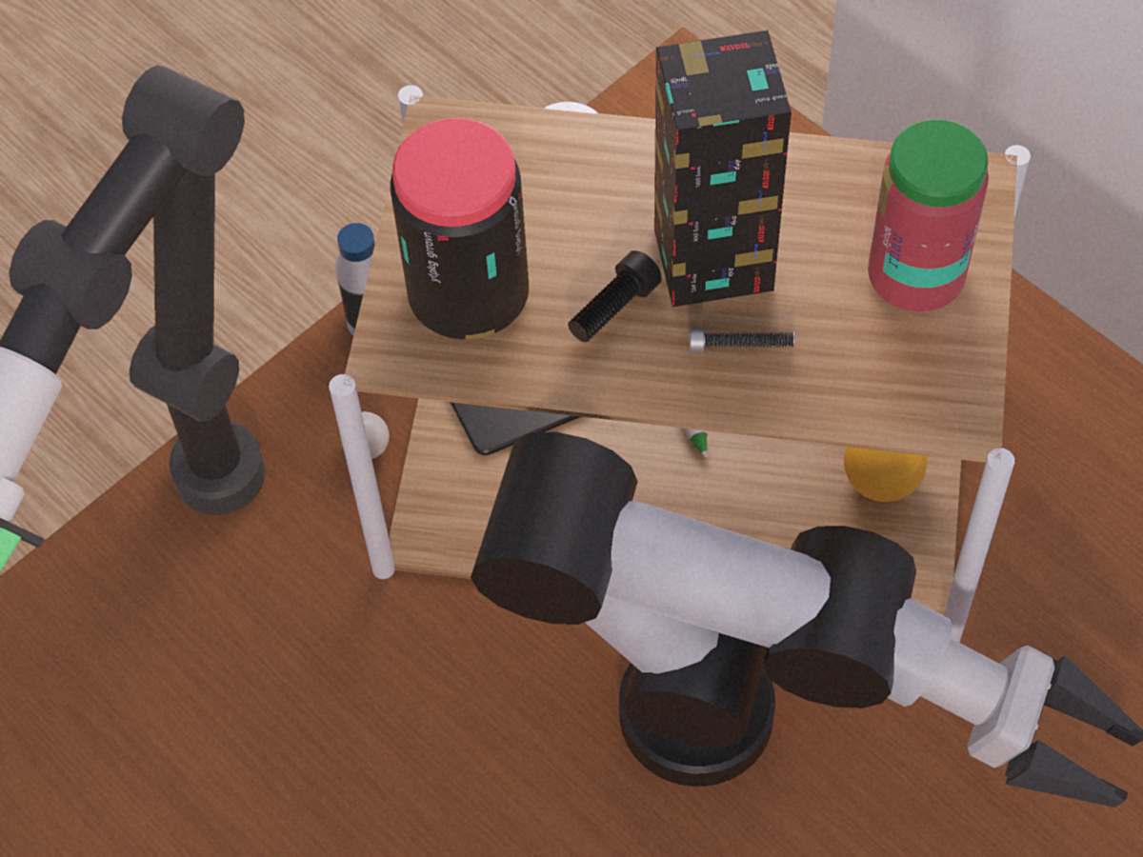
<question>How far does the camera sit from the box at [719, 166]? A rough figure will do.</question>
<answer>5 ft</answer>
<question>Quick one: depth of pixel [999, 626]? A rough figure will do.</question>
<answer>6 ft</answer>
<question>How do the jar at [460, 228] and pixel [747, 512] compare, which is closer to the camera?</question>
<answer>The jar at [460, 228]</answer>
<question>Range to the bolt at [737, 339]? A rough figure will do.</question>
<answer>5 ft</answer>
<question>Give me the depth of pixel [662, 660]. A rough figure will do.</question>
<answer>5 ft</answer>
